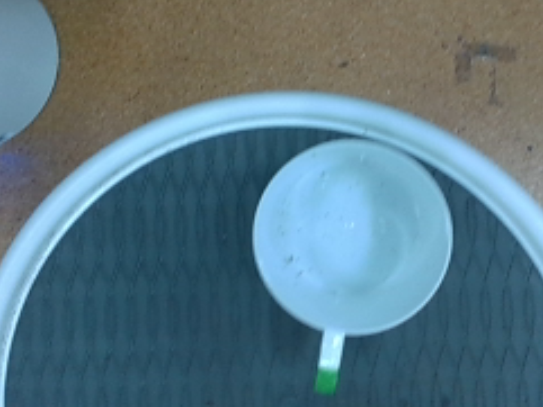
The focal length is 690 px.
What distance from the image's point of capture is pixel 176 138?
0.335 meters

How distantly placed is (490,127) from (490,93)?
0.025 metres

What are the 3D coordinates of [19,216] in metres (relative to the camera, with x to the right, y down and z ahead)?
(-0.187, 0.010, 0.527)

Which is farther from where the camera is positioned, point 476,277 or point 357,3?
point 357,3

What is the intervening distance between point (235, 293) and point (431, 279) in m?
0.110

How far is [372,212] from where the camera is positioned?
0.319m

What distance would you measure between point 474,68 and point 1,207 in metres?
0.367

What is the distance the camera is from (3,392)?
343 mm

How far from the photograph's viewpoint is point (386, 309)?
0.272m

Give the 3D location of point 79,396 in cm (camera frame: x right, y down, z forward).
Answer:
(-9.1, 9.2, 34.1)

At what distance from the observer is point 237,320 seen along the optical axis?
13.21 inches

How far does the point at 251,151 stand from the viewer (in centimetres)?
33.6

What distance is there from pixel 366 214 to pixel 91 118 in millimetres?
282

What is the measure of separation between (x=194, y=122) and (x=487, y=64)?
269 mm

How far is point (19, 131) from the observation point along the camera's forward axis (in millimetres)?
527

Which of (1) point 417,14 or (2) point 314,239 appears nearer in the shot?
(2) point 314,239

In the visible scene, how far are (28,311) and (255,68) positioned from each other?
254 millimetres

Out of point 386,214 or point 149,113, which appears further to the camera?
point 149,113

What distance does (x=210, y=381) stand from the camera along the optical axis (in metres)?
0.335

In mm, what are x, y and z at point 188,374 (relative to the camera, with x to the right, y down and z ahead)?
(-40, 82, 336)

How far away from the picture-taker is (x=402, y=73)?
19.95 inches
